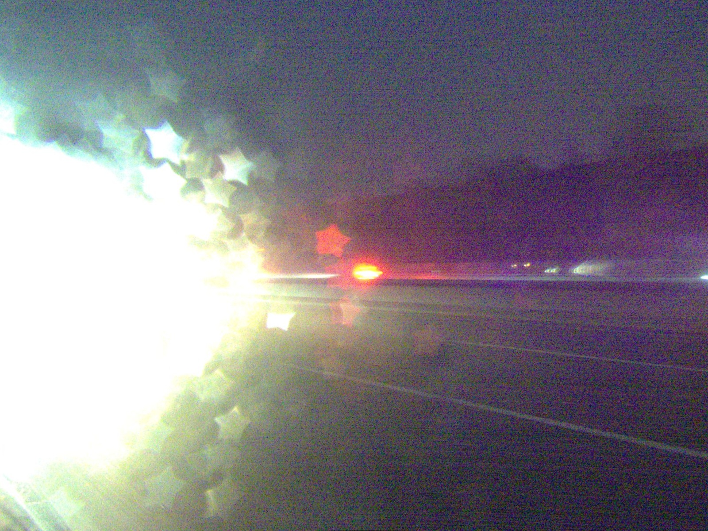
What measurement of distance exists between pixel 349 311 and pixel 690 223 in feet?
96.1

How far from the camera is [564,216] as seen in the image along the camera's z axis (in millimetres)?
39002

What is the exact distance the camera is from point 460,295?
14950mm

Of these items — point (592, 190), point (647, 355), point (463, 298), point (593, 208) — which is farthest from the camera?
point (592, 190)

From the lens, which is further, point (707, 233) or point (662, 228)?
point (662, 228)

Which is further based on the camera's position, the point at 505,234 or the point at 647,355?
the point at 505,234

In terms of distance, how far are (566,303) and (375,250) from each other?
4213 cm

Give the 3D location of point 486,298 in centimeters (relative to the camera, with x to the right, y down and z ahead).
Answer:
(433, 105, 1431)

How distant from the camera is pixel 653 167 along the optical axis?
36.3 m

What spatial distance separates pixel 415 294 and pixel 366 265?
124 ft

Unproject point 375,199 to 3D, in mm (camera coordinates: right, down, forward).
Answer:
(3187, -9333, 64471)

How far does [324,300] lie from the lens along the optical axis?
19674 millimetres

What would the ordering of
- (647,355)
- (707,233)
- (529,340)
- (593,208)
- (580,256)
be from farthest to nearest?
(593,208) → (580,256) → (707,233) → (529,340) → (647,355)

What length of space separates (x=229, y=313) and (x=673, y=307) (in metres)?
14.0

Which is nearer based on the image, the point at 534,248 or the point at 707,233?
the point at 707,233

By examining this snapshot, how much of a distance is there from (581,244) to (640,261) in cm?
706

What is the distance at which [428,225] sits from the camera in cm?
5254

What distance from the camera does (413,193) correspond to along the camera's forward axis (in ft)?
196

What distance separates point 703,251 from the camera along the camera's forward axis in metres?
31.3

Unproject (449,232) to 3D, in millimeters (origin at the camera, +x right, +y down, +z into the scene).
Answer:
(10393, -3520, 47438)

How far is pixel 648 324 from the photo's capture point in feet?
36.3

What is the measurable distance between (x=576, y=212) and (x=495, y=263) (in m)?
8.72

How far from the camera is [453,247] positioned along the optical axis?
47564 millimetres
